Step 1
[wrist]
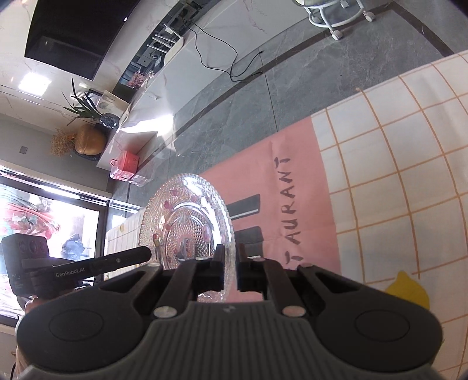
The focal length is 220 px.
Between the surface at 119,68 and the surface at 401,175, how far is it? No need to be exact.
roughly 180 centimeters
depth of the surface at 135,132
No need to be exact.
168 centimeters or so.
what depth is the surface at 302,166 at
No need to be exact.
Roughly 22 centimeters from the viewpoint.
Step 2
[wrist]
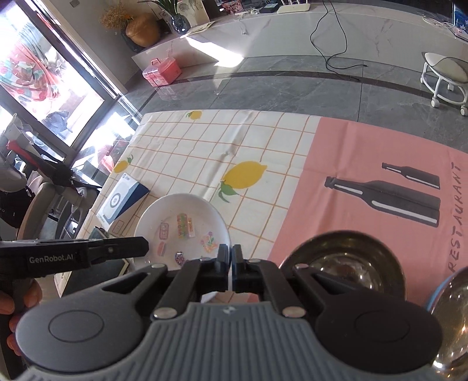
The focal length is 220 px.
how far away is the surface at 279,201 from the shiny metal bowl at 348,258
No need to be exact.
That's roughly 14 centimeters.
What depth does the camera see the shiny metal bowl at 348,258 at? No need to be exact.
I'd say 18 centimeters.
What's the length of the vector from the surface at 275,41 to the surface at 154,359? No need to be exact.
It's about 151 centimeters.
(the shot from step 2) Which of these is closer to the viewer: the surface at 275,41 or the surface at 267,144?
The surface at 267,144, by the look of it.
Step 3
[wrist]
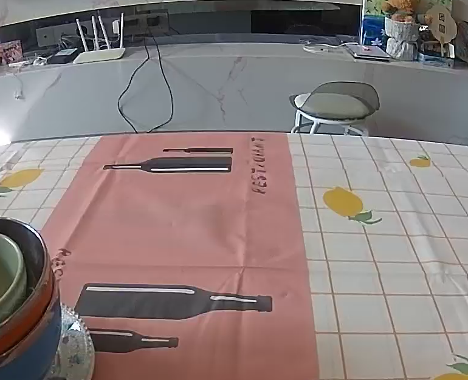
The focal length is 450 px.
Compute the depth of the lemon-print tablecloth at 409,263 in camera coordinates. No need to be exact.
Depth: 44 centimeters.
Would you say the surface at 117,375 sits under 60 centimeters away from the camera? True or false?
True
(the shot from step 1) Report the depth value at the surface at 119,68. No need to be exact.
130 centimeters from the camera.
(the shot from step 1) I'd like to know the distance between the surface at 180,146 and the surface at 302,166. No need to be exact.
That's roughly 120 centimeters.
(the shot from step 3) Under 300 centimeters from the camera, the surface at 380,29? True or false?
True
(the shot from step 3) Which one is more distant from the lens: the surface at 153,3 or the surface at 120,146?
It's the surface at 153,3.
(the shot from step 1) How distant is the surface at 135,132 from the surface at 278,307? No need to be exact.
About 190 centimeters apart.
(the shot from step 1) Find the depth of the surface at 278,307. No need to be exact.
6 centimeters or so.
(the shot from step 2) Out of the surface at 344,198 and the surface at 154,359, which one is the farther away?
The surface at 344,198 is further.
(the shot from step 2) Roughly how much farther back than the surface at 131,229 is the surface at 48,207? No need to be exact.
Close to 48 centimeters.
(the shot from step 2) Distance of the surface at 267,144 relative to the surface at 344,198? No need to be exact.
Estimated: 15 centimeters.
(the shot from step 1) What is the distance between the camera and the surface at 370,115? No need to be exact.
That's 17 centimeters.
